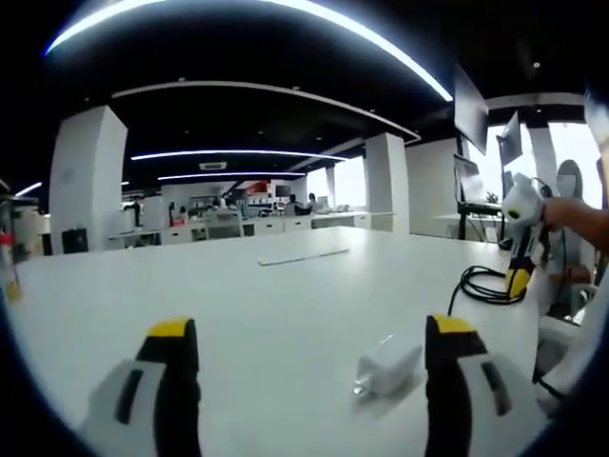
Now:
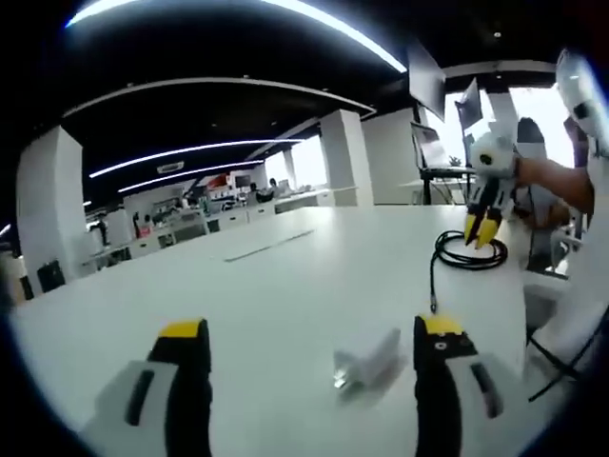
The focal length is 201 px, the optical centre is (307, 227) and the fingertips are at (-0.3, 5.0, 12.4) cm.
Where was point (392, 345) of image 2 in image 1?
[412, 361]
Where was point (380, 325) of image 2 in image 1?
[402, 341]
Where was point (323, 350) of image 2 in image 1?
[346, 359]
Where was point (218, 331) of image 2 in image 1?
[240, 329]
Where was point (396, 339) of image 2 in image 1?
[416, 357]
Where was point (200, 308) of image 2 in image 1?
[227, 304]
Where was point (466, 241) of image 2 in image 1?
[491, 277]
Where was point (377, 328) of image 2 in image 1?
[399, 344]
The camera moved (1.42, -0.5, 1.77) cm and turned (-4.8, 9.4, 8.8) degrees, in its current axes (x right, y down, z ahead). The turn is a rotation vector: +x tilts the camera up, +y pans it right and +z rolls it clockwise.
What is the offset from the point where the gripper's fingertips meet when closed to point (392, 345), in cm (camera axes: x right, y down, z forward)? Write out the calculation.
Match in image 1: (412, 361)
Lens distortion: too large to triangulate
Depth by eye ≈ 12.9 cm
Right of the camera ≈ 6.7 cm
Down from the camera ≈ 9.3 cm
Offset = (right, down, depth) - fingertips = (6.7, 9.3, 12.9) - (-0.3, 5.0, 12.4) = (7.0, 4.3, 0.5) cm
Between the fingers? no
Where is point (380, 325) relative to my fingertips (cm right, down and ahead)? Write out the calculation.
Match in image 1: (402, 341)
Lens distortion: too large to triangulate
Depth by eye ≈ 13.8 cm
Right of the camera ≈ 5.7 cm
Down from the camera ≈ 7.8 cm
Offset = (right, down, depth) - fingertips = (5.7, 7.8, 13.8) - (-0.3, 5.0, 12.4) = (6.0, 2.8, 1.4) cm
Between the fingers? no
